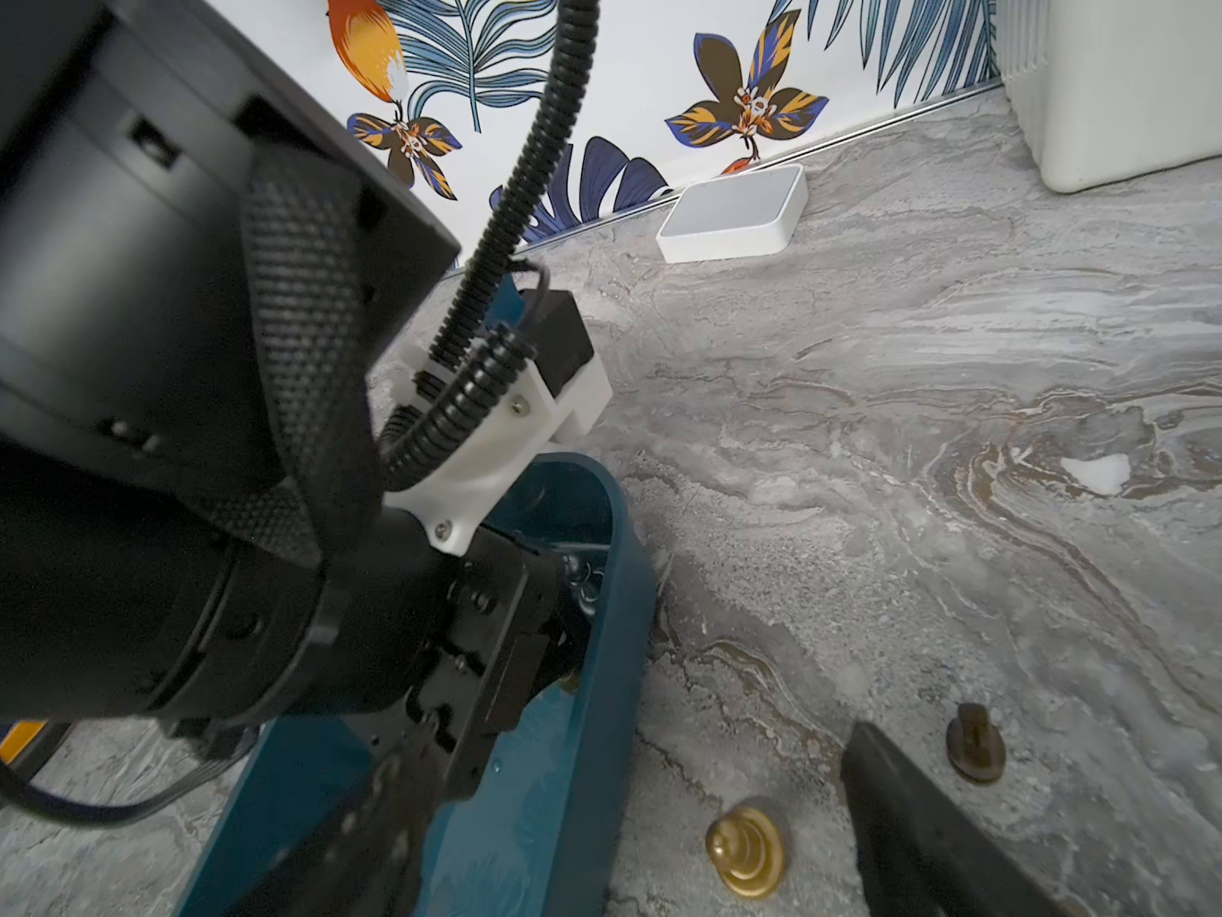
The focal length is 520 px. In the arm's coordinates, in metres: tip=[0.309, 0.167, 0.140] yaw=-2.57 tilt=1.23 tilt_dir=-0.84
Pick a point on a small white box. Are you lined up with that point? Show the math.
Small white box: at (732, 216)
Going straight down, the gripper lands at: (799, 854)
Error right in the image ~ 0.026 m (as if seen from straight overhead; perspective puts the point's pixel left of the landing spot)
Error up in the image ~ 0.367 m
Image right, in the arm's axes = (cos(yaw), sin(yaw)) = (cos(-2.57), sin(-2.57)) = (-0.841, -0.541)
Image up, in the arm's axes = (-sin(yaw), cos(yaw)) = (0.541, -0.841)
Move = error right * image right + error up * image up = 0.026 * (-0.841, -0.541) + 0.367 * (0.541, -0.841) = (0.177, -0.323) m
Goal = tip + move = (0.309, 0.167) + (0.177, -0.323) = (0.486, -0.156) m
Distance to move = sqrt(0.177**2 + (-0.323)**2) = 0.368 m
Lined up (within 0.02 m)? 0.368 >= 0.02, so no
